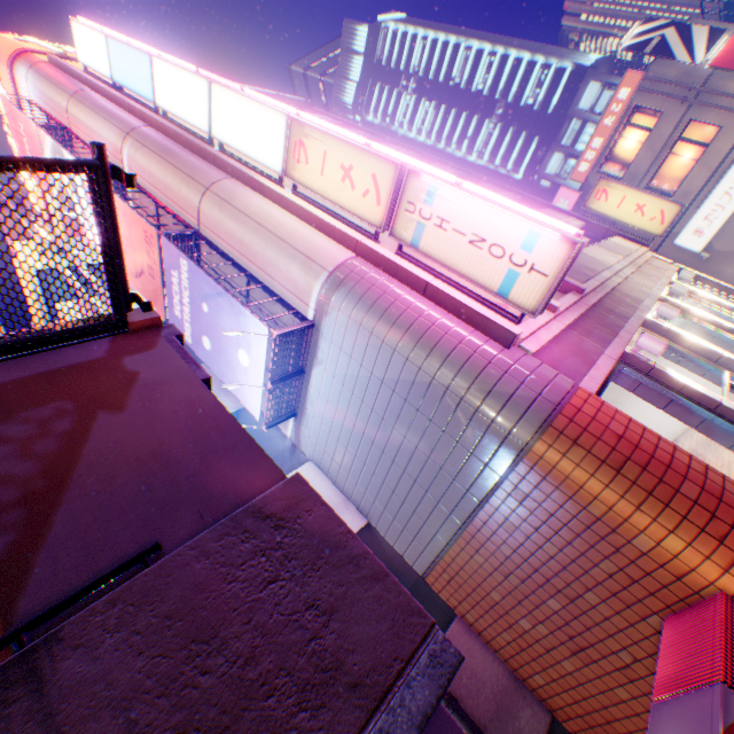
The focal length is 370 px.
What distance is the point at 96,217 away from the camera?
2307mm

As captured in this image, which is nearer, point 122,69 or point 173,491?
point 173,491

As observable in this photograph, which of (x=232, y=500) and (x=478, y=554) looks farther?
(x=478, y=554)

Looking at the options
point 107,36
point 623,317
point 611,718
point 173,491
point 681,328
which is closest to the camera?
point 173,491

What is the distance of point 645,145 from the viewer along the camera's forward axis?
21.8m

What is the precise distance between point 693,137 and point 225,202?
26.7m

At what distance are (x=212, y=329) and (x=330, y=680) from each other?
26.9ft

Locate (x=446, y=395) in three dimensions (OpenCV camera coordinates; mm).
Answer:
(1263, 445, 5816)

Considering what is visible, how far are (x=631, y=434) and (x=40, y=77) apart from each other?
22.2 metres

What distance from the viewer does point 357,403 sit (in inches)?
290

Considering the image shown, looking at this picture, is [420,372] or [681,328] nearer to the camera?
[420,372]

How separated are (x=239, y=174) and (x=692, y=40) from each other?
27462 mm

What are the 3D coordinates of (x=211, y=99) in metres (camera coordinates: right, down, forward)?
(-4.27, -7.35, 10.08)

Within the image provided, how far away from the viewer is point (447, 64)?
53.3m

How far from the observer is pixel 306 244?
293 inches

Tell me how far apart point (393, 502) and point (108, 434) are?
6288 mm

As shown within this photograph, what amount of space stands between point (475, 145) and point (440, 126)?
6783 millimetres

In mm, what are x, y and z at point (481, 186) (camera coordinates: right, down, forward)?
(5388, -8529, 17328)

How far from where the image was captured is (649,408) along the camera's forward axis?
17125 mm

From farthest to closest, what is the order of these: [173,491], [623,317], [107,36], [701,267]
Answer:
[701,267]
[107,36]
[623,317]
[173,491]

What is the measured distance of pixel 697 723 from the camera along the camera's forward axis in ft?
10.6

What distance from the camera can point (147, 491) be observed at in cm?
201

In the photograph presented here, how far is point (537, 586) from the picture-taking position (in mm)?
5828
